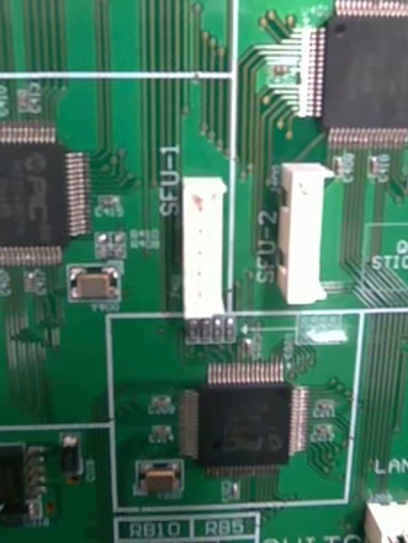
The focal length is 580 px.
* **pixel x=204, y=3 camera depth:** 4.8 centimeters
* **dist pixel x=29, y=526 to pixel x=366, y=526:** 3.8 centimeters
* **pixel x=332, y=399 distance to camera:** 6.3 centimeters
* **range to pixel x=143, y=475:** 6.4 centimeters
* **pixel x=366, y=526 range from camera:** 6.8 centimeters
* **pixel x=5, y=434 z distance from camera:** 6.1 centimeters
